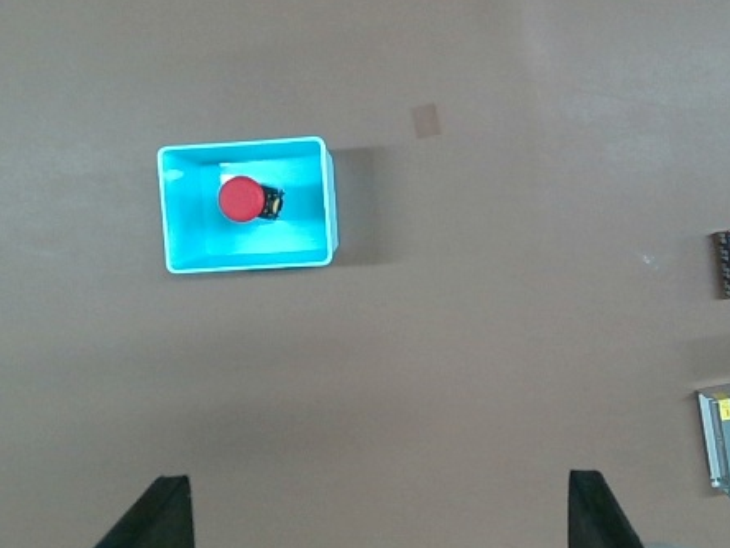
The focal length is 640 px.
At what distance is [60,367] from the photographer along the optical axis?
65.9cm

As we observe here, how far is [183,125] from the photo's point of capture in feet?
2.032

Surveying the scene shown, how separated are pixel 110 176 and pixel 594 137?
46.2cm

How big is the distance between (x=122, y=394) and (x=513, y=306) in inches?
15.42

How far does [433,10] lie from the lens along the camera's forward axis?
57.7cm

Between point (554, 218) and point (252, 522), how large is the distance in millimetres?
418

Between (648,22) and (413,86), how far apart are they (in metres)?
0.224

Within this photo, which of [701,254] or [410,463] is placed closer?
[701,254]

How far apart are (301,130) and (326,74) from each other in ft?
0.188

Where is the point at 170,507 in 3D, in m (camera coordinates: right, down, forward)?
(-0.042, 0.050, 0.144)

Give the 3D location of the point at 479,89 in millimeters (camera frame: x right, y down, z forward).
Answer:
(106, -171, 579)

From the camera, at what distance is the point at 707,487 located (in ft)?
1.926

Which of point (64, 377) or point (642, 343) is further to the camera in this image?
point (64, 377)

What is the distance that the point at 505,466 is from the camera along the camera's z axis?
24.05 inches

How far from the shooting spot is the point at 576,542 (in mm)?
143

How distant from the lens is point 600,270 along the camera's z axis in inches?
22.89

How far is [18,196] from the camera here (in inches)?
25.45

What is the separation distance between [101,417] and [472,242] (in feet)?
1.324

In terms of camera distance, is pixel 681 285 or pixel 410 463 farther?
pixel 410 463

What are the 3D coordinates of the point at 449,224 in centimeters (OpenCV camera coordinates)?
(8.0, -4.7, 59.6)

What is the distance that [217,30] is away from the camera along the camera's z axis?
605mm
